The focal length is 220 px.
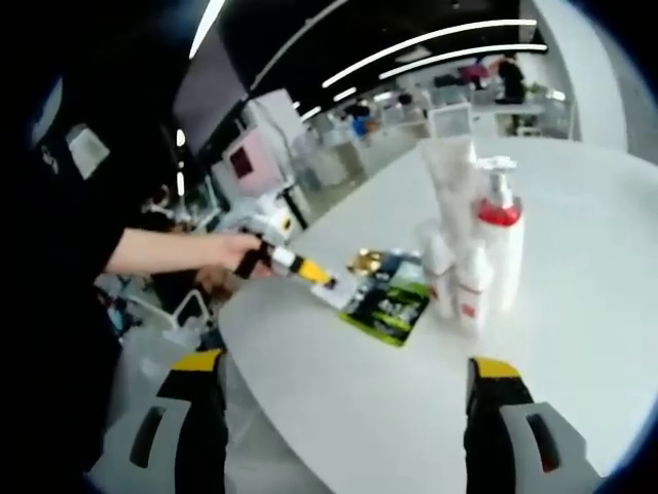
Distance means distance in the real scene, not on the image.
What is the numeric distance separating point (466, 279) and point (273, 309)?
13.59 inches

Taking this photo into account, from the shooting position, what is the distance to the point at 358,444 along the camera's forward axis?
0.154m

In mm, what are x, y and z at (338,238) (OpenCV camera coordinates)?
(-8, -46, 512)

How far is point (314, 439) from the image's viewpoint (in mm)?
171

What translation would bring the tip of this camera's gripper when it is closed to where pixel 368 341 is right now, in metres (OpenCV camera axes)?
(0.022, 0.048, 0.128)

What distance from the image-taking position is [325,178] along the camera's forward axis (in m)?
3.639

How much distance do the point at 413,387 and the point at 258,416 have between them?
21.0 cm

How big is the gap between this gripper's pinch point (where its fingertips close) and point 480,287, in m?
0.106

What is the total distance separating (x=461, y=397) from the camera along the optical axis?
0.494 ft

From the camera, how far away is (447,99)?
3168 millimetres

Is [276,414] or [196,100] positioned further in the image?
[196,100]

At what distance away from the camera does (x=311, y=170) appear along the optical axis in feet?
12.010

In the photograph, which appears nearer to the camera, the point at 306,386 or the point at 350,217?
the point at 306,386

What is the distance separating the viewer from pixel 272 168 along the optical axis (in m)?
0.657

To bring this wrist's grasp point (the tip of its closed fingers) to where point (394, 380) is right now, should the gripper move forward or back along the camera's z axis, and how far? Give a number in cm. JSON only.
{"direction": "forward", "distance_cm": 7.2}

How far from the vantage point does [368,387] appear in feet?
0.671

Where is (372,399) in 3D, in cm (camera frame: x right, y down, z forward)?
(3.2, 14.7, 19.0)

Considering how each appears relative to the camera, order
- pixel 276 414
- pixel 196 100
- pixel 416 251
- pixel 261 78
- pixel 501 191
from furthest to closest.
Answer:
pixel 261 78 > pixel 196 100 > pixel 416 251 > pixel 276 414 > pixel 501 191

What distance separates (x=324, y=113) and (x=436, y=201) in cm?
504.5

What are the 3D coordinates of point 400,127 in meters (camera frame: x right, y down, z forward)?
(0.673, -1.507, 2.131)

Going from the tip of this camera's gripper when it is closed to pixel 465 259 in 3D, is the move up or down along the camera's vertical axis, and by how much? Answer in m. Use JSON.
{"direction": "up", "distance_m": 0.054}

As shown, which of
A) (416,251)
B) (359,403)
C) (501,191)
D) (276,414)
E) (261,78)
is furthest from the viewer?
(261,78)

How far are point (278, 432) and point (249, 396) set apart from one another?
90mm

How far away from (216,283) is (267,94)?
4.153 m

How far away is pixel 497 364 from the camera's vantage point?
7.8 cm

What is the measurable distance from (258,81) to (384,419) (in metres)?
4.768
